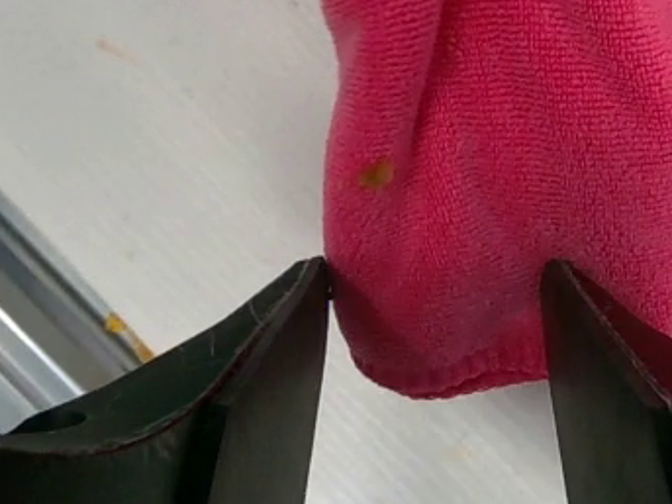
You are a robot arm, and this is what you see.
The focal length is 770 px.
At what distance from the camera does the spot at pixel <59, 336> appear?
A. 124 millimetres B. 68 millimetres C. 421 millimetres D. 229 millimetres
D
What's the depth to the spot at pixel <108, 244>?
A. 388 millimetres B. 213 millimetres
B
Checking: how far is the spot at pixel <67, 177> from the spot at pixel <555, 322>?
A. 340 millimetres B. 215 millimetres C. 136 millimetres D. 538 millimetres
C
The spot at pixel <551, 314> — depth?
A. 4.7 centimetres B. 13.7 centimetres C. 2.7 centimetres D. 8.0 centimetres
B
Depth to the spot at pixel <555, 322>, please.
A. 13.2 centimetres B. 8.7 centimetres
A
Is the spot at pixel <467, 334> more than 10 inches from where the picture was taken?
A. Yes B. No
B
